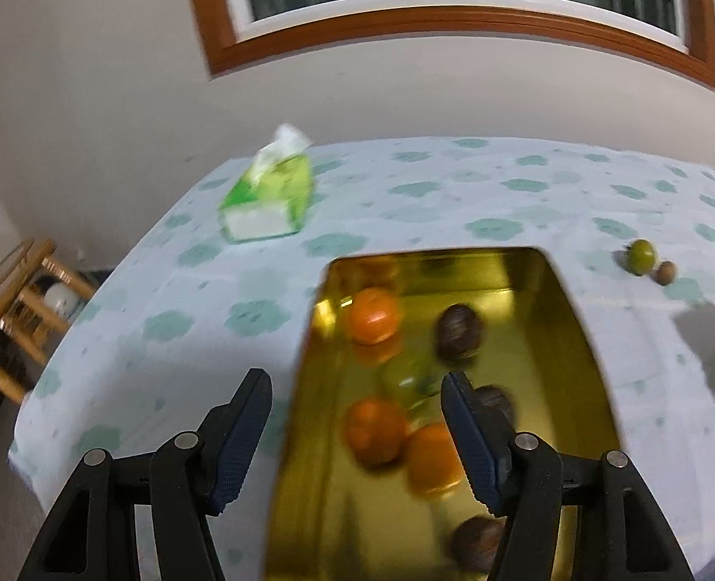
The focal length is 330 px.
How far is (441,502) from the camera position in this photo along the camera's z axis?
0.522ft

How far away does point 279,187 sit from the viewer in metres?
0.38

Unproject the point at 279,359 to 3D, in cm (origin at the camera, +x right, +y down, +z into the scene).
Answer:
(-6.2, 5.5, 25.8)

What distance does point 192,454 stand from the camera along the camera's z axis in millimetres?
68

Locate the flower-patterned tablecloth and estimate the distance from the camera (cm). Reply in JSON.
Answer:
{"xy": [164, 300], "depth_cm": 33.9}

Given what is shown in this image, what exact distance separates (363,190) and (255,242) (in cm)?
16.4

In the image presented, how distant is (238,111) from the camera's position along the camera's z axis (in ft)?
2.65

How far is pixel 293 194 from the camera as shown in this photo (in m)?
0.38

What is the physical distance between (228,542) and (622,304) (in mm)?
362

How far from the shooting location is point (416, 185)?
44.0 cm

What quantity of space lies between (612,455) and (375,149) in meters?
0.60

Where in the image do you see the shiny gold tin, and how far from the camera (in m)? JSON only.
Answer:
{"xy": [586, 382], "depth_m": 0.164}

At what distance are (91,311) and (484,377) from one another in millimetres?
475

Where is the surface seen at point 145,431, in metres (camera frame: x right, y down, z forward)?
(-0.174, 0.117, 0.217)

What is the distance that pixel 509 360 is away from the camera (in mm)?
221

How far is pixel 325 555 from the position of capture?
143 mm

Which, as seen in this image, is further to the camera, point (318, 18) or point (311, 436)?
point (318, 18)

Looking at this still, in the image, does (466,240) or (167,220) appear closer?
(466,240)

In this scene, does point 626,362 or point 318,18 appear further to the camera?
point 318,18

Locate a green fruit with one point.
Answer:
(642,257)
